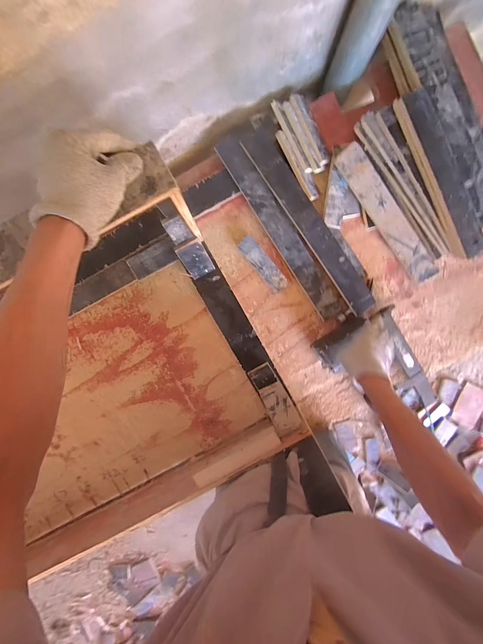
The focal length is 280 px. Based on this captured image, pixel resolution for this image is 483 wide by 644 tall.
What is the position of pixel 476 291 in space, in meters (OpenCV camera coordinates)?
(0.638, -0.082, 0.748)

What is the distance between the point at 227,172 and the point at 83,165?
0.49 m

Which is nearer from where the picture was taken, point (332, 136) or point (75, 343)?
point (332, 136)

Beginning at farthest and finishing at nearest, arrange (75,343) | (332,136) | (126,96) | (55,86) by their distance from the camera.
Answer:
(75,343)
(332,136)
(126,96)
(55,86)

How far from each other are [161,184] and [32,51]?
0.24 m

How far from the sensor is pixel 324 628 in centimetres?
18.5

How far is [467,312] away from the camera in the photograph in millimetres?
754

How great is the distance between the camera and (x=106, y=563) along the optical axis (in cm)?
150.8

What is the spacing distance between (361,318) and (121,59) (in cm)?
68.2

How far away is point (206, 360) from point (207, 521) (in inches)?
14.53

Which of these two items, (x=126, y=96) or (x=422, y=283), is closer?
(x=126, y=96)

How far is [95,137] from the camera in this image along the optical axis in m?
0.29

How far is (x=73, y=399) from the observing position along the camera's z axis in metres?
0.77

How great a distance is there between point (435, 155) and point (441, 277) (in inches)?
11.65

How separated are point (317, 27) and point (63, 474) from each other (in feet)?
4.13

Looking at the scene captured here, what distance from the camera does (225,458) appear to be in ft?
2.05

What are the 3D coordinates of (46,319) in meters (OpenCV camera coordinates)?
(-0.187, -0.002, 0.264)

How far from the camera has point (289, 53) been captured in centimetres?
57.3

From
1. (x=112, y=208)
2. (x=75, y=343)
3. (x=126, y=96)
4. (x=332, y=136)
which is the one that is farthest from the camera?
(x=75, y=343)

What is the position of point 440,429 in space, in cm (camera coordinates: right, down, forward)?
(107.4, 57.9, 148.3)

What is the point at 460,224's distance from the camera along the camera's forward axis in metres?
0.63

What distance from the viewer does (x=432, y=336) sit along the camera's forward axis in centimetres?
76.5

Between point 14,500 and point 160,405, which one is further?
point 160,405
